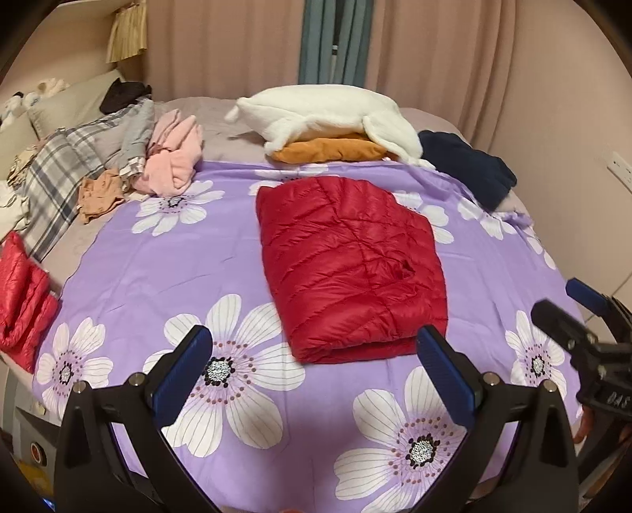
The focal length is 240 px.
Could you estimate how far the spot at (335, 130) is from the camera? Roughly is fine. Close to 23 inches.
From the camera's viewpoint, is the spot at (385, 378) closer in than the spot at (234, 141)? Yes
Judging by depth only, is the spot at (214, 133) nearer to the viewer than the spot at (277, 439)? No
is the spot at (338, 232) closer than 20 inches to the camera Yes
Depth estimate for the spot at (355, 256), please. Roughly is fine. It's 11 inches away.
